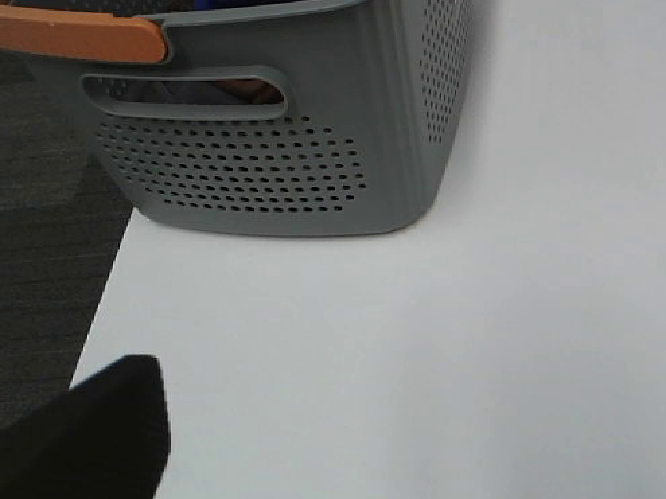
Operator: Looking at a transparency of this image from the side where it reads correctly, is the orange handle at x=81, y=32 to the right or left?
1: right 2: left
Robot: 2
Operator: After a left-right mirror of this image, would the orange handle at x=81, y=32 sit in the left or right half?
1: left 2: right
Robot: 2
